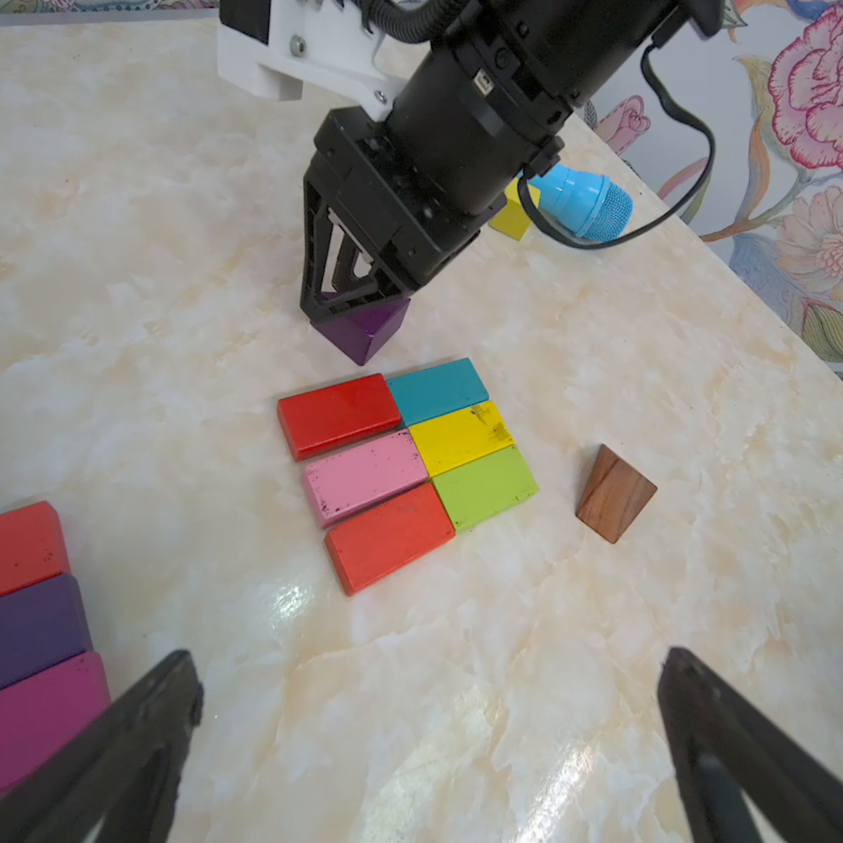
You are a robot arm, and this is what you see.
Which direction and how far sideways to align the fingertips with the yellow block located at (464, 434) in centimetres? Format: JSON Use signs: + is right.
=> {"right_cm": 1.9}
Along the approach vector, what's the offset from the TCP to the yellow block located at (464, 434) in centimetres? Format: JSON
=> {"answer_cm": 17.5}
